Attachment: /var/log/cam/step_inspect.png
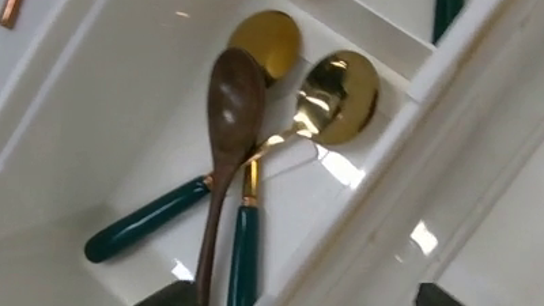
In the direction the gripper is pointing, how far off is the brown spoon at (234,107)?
4.8 inches
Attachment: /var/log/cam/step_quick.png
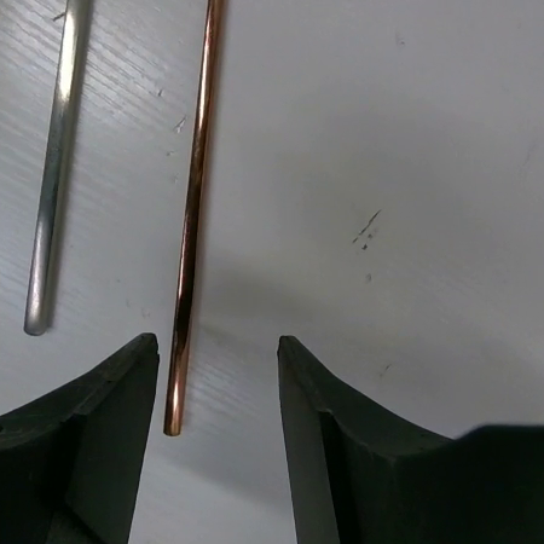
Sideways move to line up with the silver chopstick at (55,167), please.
left: 2.1 inches
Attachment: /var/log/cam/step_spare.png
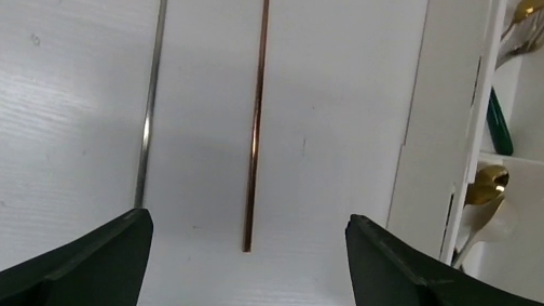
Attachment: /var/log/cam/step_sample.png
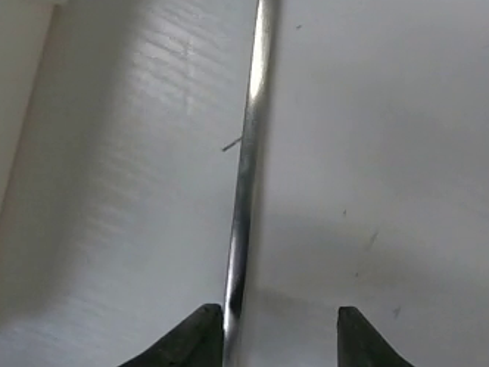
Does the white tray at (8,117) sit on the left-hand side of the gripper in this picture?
yep
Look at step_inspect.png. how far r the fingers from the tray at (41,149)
6.4 inches
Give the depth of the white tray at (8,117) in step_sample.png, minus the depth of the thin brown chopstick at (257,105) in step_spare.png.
-8.2 inches
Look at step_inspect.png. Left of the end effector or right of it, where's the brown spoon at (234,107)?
left
